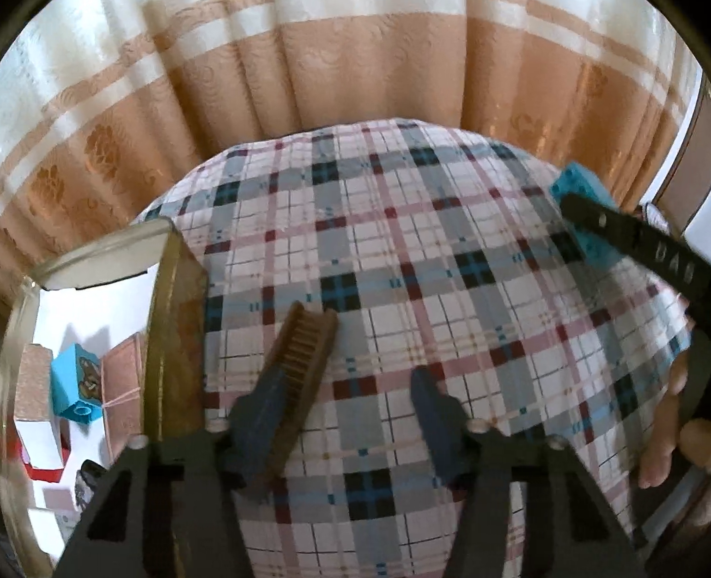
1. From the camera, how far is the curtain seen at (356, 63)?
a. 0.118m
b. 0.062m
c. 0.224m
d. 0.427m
c. 0.224m
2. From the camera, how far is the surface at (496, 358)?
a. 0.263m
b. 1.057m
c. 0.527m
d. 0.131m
d. 0.131m
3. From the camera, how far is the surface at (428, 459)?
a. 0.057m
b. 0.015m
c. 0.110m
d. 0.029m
c. 0.110m
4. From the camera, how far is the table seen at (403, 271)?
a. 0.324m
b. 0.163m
b. 0.163m
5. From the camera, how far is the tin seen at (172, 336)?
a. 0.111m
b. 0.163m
a. 0.111m
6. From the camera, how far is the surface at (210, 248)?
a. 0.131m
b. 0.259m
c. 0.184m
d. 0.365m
c. 0.184m
